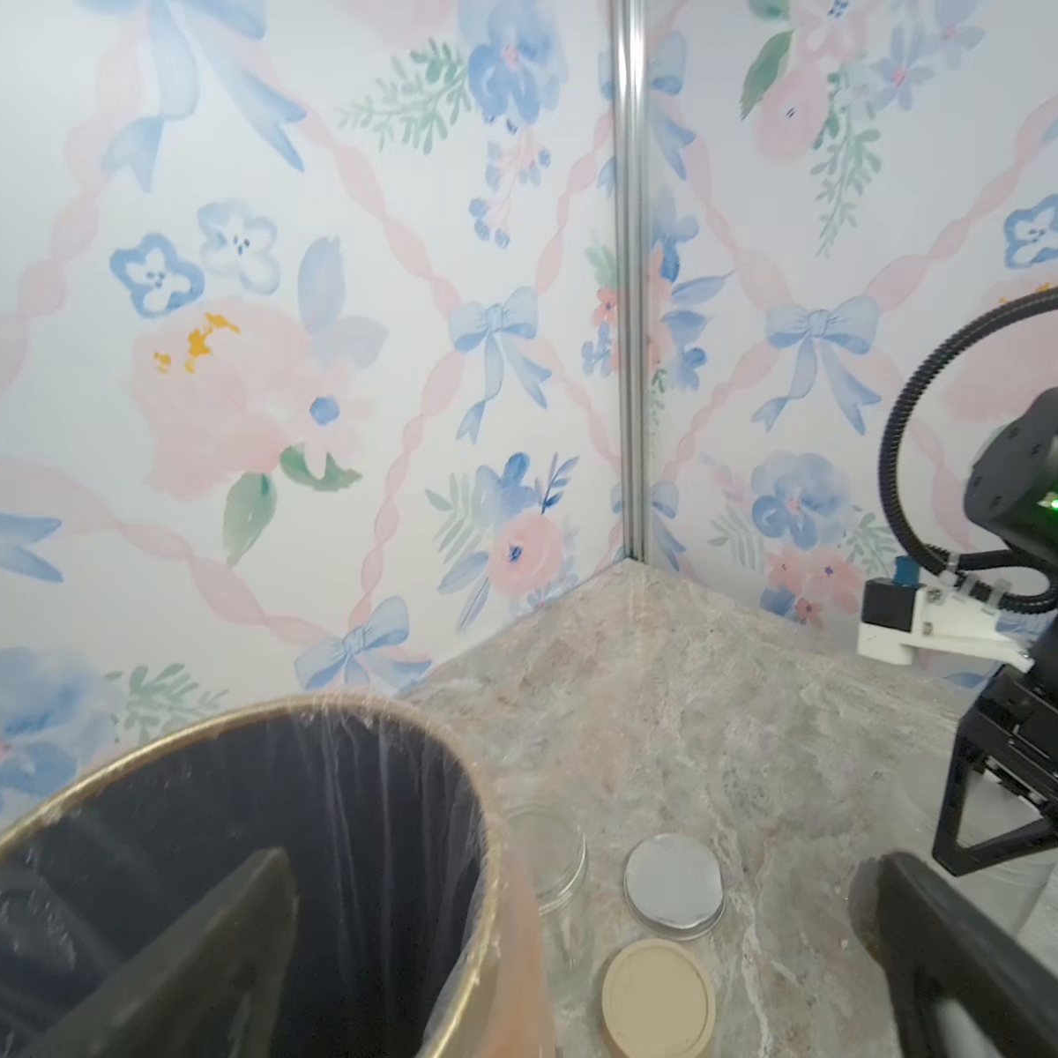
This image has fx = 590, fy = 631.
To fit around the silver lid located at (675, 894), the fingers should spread 8.0 centimetres.
